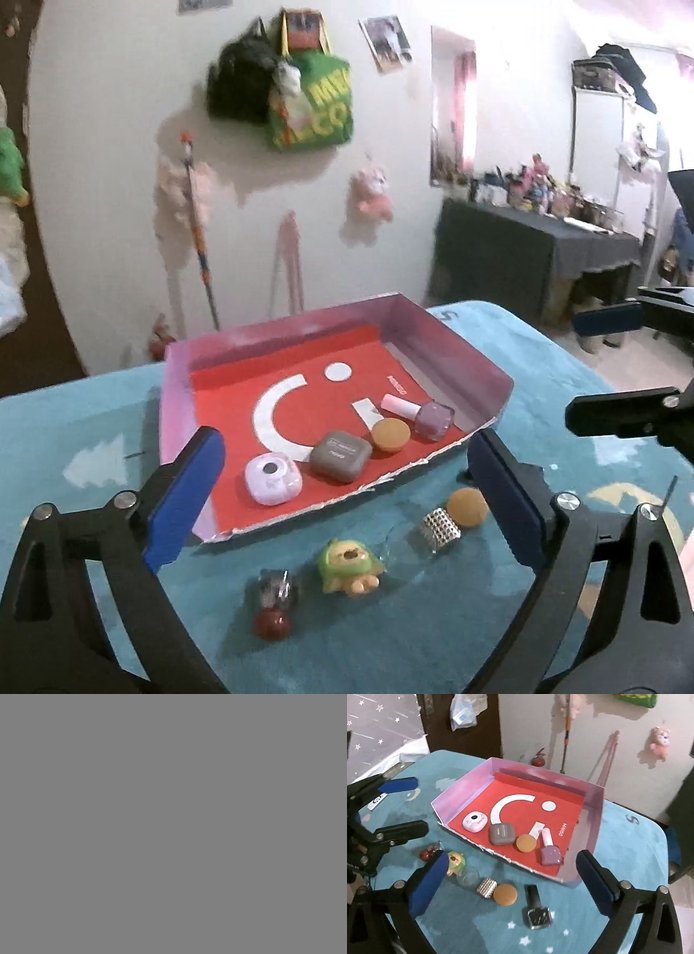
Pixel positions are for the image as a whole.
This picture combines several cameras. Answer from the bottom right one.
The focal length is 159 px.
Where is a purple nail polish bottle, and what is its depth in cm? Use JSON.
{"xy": [550, 852], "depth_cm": 27.1}
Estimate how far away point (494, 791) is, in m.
0.427
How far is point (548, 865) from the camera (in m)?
0.264
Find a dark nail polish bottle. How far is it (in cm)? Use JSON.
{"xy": [536, 907], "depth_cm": 20.5}
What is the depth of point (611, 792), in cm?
127.0
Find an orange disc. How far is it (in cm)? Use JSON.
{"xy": [505, 894], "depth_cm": 22.6}
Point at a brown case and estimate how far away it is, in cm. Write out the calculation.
Position in the image: (502, 834)
Edges: (488, 835), (515, 833)
Span in the image = √((515 − 488)² + (835 − 833)²) = 27 px
Real span ≈ 5.2 cm
Depth = focal length × real span / span in the image = 159 × 5.2 / 27 = 30.6 cm
